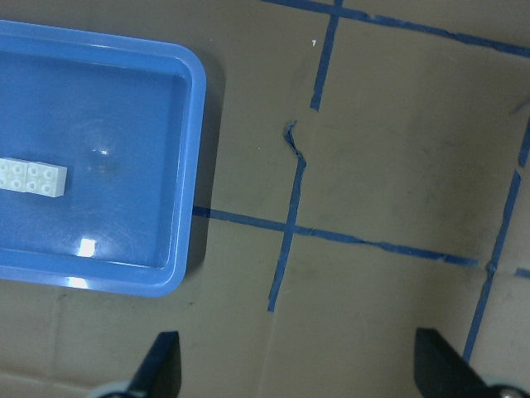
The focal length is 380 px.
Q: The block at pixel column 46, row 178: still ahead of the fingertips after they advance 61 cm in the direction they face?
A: no
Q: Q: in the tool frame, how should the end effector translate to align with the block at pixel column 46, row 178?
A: left by 24.8 cm / up by 5.7 cm
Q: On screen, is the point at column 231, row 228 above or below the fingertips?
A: above
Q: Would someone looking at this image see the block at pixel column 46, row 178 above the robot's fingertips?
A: yes
